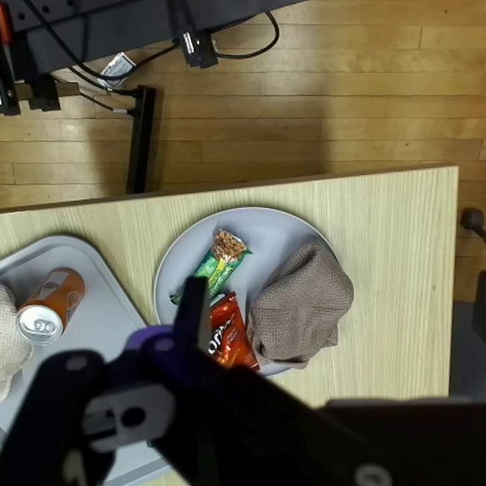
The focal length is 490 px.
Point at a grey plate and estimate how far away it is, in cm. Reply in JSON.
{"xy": [274, 231], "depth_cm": 66.4}
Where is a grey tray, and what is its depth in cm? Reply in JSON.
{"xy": [106, 319], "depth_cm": 69.3}
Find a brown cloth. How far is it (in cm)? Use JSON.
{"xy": [304, 301], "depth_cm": 64.1}
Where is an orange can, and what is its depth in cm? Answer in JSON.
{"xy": [46, 311], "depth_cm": 57.0}
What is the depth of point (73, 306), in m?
0.618
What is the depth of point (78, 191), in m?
1.379
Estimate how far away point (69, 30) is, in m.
0.511
